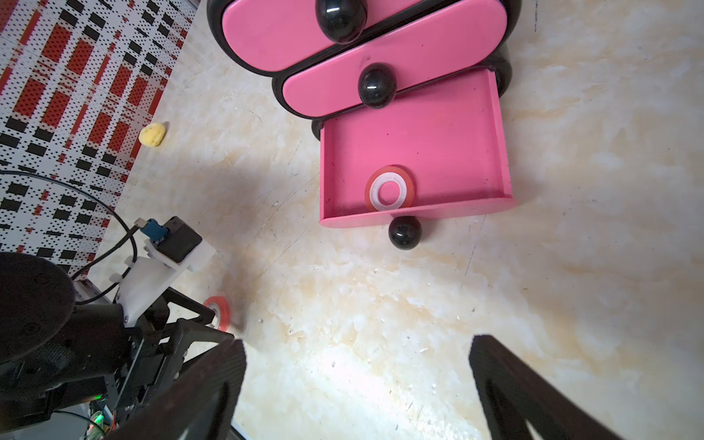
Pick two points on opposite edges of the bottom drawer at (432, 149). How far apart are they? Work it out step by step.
Real span ≈ 17.8 cm
Endpoints: (320, 168), (503, 138)
Apparent span = √((503 - 320)² + (168 - 138)²) = 185 px
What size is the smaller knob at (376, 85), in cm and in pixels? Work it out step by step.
Real span ≈ 3.0 cm
Endpoints: (358, 85), (396, 85)
Apparent span = 396 - 358 = 38 px
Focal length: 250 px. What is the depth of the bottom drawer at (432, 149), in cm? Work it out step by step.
Depth = focal length × real span / apparent span = 250 × 17.8 / 185 = 24.1 cm
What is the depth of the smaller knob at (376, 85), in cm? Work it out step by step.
Depth = focal length × real span / apparent span = 250 × 3.0 / 38 = 19.7 cm
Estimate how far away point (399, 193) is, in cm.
26.1
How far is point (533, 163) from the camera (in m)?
0.22
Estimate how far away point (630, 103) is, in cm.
20.1
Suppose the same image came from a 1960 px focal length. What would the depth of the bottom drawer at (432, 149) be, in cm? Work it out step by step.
Depth = focal length × real span / apparent span = 1960 × 17.8 / 185 = 188.6 cm
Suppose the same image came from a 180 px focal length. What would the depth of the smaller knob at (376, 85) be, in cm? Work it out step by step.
Depth = focal length × real span / apparent span = 180 × 3.0 / 38 = 14.2 cm
